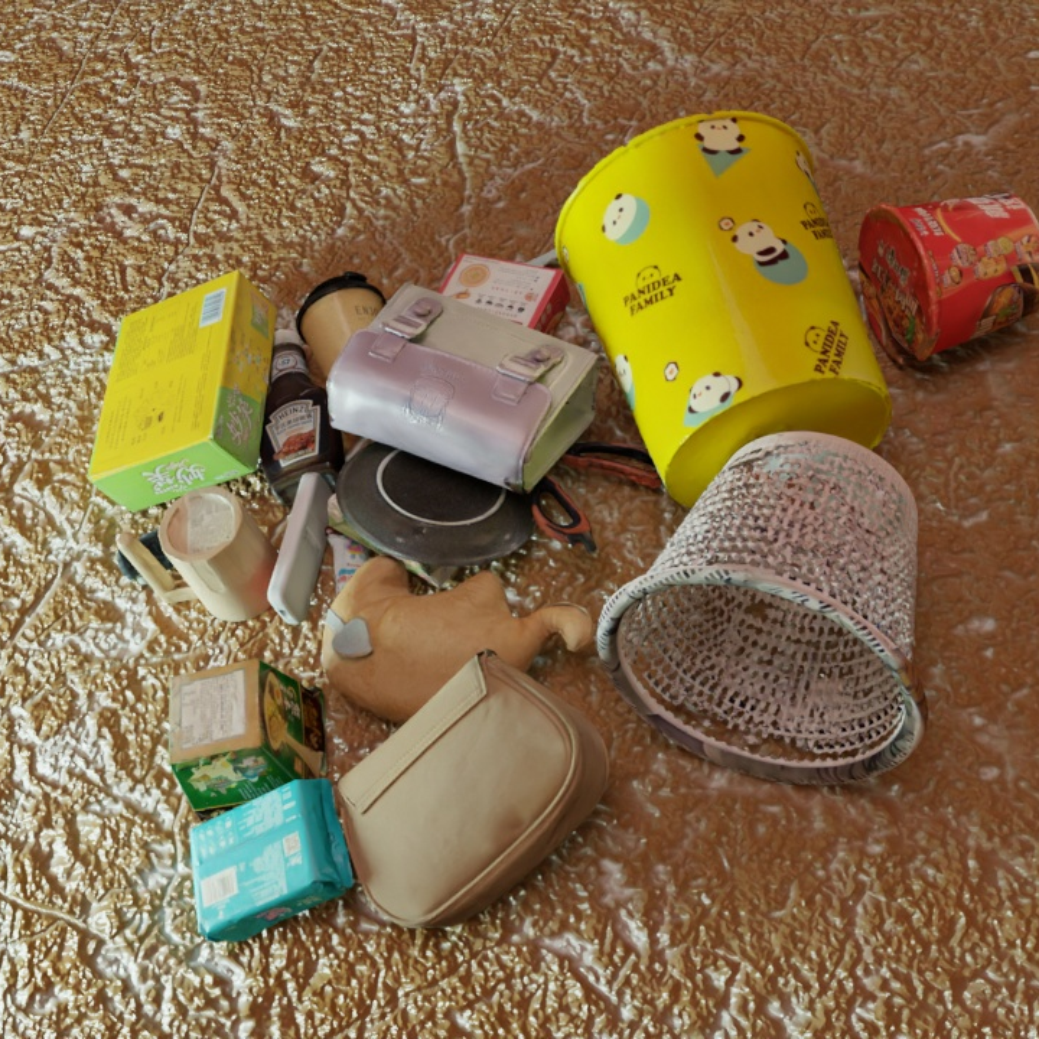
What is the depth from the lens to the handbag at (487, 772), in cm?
98.8
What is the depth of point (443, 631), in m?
1.033
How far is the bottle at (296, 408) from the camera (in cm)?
128.5
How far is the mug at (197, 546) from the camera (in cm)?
118.3
